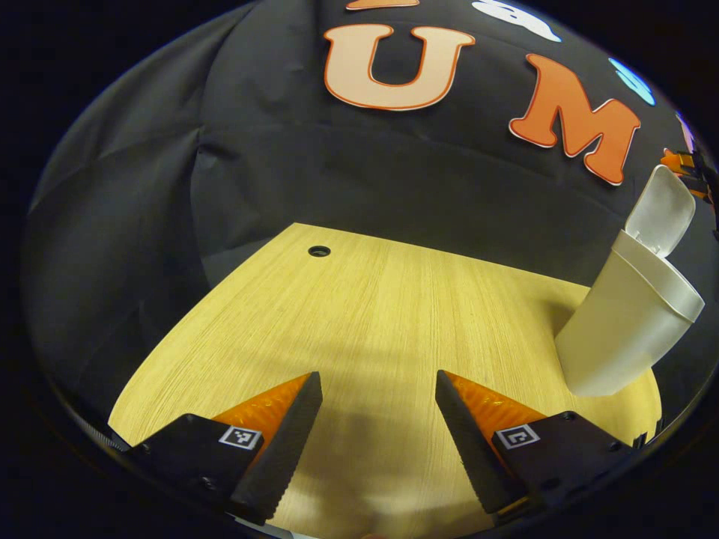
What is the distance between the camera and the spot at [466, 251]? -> 662 mm.
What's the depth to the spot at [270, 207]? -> 650 mm.
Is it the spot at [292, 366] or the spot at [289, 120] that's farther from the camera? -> The spot at [289, 120].
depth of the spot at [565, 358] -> 314 mm.
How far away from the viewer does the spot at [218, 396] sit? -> 249 mm.
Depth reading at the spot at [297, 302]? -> 448 mm.
